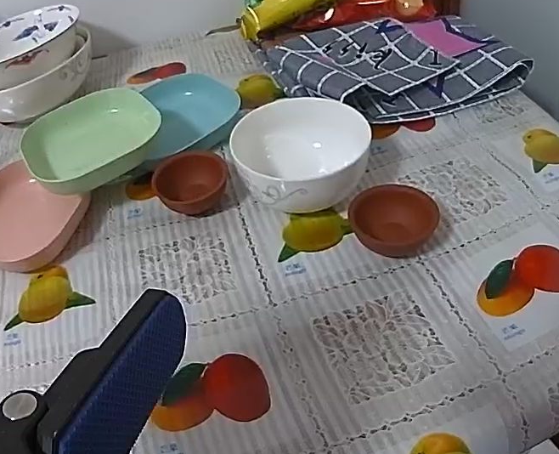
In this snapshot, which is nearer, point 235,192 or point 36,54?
point 235,192

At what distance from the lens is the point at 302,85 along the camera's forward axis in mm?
545

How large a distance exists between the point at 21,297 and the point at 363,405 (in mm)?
303

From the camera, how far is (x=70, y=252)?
45.7 cm

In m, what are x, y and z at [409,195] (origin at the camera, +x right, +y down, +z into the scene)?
(0.107, -0.025, 0.423)

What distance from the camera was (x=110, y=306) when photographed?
1.348 ft

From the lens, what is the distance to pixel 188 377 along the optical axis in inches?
14.04

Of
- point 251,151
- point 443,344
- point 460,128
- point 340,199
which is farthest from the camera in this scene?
point 460,128

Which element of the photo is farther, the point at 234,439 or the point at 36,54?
the point at 36,54

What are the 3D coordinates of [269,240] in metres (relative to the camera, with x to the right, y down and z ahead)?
(-0.008, 0.011, 0.442)

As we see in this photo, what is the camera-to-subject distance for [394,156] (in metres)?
0.499

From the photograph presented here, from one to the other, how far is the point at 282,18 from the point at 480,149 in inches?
13.61

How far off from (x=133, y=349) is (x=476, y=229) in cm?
37.2

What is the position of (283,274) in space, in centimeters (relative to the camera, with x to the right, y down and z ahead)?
(0.2, 3.7, 41.1)

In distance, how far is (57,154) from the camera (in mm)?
515

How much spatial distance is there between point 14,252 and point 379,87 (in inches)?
16.05

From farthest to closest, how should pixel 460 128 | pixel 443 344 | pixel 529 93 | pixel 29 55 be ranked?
pixel 529 93 > pixel 29 55 > pixel 460 128 > pixel 443 344

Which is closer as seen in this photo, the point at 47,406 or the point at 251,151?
the point at 47,406

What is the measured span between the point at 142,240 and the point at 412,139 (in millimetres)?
284

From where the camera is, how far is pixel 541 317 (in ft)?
1.119

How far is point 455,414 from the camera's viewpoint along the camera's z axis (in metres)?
0.308

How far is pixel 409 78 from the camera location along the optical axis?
54.3 cm

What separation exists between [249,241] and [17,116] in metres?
0.377
